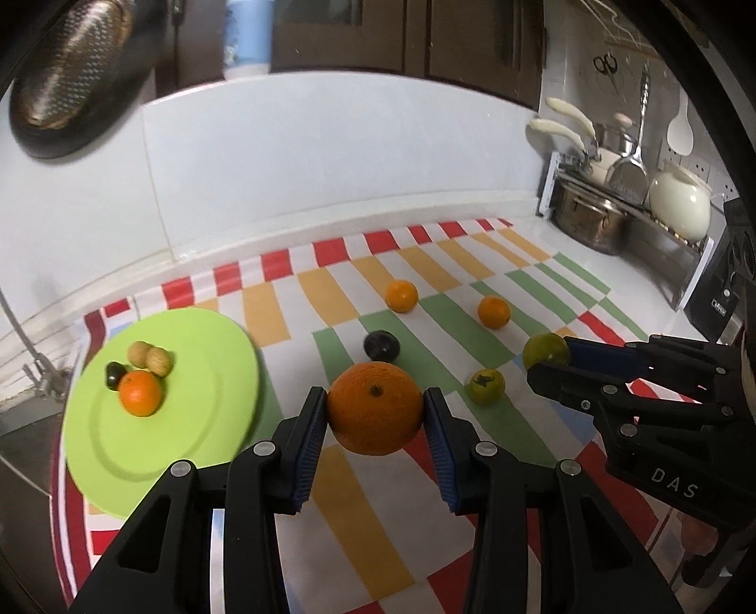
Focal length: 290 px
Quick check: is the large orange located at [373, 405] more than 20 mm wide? Yes.
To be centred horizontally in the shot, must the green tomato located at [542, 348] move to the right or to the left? left
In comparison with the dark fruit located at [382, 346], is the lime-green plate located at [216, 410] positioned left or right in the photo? left
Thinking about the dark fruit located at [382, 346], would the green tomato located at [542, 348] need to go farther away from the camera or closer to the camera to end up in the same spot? farther
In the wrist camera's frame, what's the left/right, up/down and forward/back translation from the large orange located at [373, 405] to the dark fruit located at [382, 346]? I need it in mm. 6 right, 10 up, 129 forward
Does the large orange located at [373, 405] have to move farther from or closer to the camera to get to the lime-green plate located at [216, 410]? farther
